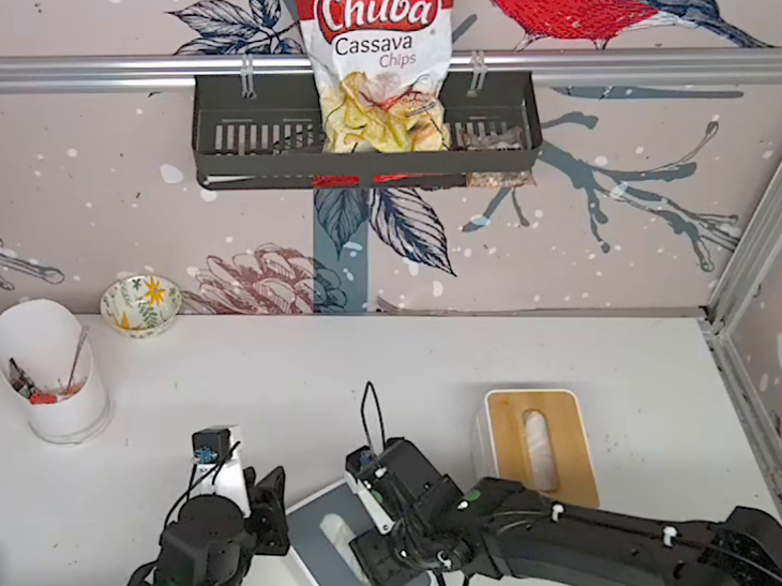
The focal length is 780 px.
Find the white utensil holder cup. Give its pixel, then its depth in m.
(43, 348), 1.018 m
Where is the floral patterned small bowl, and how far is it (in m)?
(134, 304), 1.227 m
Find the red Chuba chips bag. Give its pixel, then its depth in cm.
(379, 5), 80.6 cm
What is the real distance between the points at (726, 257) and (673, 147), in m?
0.226
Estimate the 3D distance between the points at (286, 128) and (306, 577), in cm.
53.9
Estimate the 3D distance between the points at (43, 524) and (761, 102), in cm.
108.4
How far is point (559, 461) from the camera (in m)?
0.950
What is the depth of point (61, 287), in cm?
122.5
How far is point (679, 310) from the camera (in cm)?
125.5
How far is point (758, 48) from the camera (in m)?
0.967
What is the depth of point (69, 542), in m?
0.982
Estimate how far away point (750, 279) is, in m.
1.195
